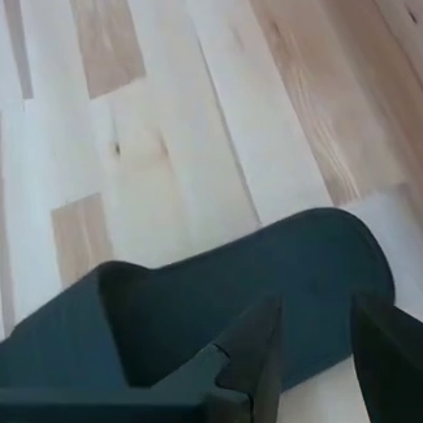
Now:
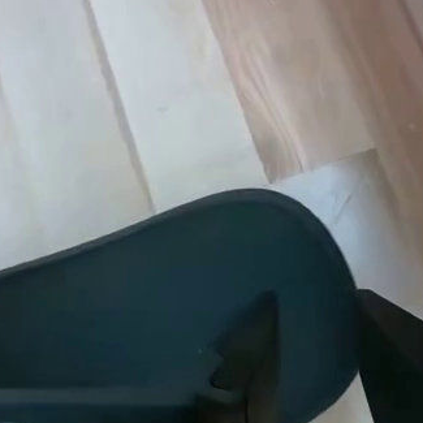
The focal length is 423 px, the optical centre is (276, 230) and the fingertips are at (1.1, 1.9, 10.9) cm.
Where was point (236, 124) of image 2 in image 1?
[312, 170]
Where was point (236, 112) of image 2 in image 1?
[312, 163]
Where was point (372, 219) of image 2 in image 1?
[406, 230]
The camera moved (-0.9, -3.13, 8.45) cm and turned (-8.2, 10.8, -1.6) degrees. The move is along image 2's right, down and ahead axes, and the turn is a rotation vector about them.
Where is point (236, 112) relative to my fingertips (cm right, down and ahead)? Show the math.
In image 1: (312, 163)
Lens distortion: small
With the camera's turn undone = (312, 163) rotated by (8.2, -10.8, 1.6) degrees = (235, 99)
Shift in y = 99 - 112 = -13 px
Pixels from centre = 99 - 230 = -131 px
Depth = (focal length × move down - pixels from centre × move ahead) / shift = (423 × (-3.13) - (-131) × 8.45) / (-13) = (-1323.99 - (-1106.95)) / (-13) = -217.04 / (-13) = 16.7 cm
Right of the camera = (x - centre x) × depth / focal length = (236 - 276) × 16.7 / 423 = -1.6 cm
Down from the camera = (y - centre y) × depth / focal length = (112 - 230) × 16.7 / 423 = -4.7 cm
From the fingertips = (right, down, depth) - fingertips = (-1.6, -4.7, 16.7) - (1.1, 1.9, 10.9) = (-2.7, -6.6, 5.8) cm
Would the fingertips close on that exact spot? no
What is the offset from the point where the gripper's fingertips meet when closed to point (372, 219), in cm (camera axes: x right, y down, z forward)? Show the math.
In image 1: (406, 230)
Lens distortion: small
With the camera's turn undone = (406, 230) rotated by (8.2, -10.8, 1.6) degrees = (324, 173)
Shift in x = 324 - 372 = -48 px
Pixels from centre = 324 - 276 = 48 px
Depth = (focal length × move right - pixels from centre × move ahead) / shift = (423 × (-0.9) - 48 × 8.45) / (-48) = (-380.7 - 405.6) / (-48) = -786.3 / (-48) = 16.4 cm
Right of the camera = (x - centre x) × depth / focal length = (372 - 276) × 16.4 / 423 = 3.7 cm
Down from the camera = (y - centre y) × depth / focal length = (219 - 230) × 16.4 / 423 = -0.4 cm
From the fingertips = (right, down, depth) - fingertips = (3.7, -0.4, 16.4) - (1.1, 1.9, 10.9) = (2.6, -2.3, 5.5) cm
Would the fingertips close on that exact spot? no
